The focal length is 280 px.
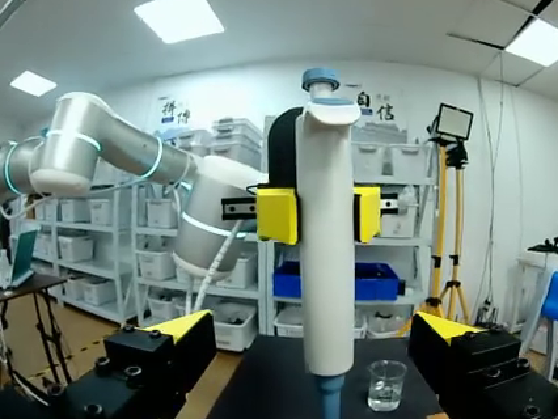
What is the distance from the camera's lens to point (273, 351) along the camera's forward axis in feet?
2.079

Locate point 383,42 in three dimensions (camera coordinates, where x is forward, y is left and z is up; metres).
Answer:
(1.991, -0.865, 1.492)

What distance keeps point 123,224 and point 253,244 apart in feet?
4.201

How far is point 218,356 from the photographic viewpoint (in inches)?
73.16

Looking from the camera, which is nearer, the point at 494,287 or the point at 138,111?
the point at 494,287

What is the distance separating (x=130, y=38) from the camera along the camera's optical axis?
193.2 cm

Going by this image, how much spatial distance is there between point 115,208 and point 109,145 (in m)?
1.996

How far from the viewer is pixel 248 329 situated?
6.050 feet

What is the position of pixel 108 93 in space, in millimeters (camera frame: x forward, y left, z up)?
(2924, 2315, 1523)

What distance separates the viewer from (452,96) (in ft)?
7.102

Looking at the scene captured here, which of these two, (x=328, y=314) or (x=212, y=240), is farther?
(x=212, y=240)

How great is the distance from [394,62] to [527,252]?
219.6 cm

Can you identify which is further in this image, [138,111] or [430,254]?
[138,111]

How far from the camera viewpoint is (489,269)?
2.008 meters

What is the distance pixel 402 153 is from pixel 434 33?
1167 mm

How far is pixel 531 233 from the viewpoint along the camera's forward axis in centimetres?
194.8

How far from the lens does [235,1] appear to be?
1.625 metres
